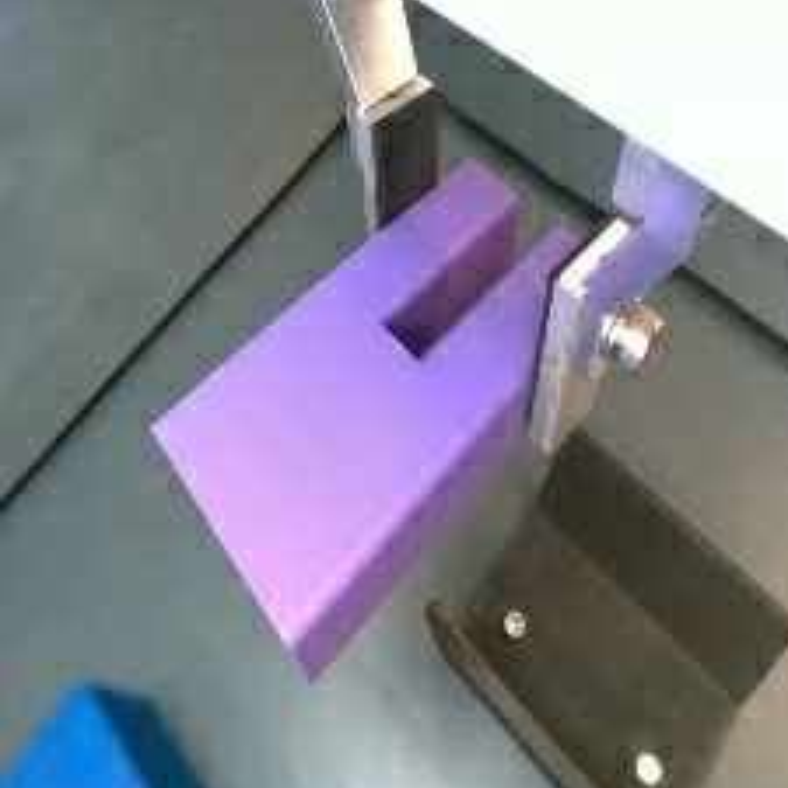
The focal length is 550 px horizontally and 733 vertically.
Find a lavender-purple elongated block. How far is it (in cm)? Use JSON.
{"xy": [327, 453], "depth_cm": 12.0}
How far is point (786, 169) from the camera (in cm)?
6.2
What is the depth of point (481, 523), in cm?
30.1
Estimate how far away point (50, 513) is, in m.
0.33
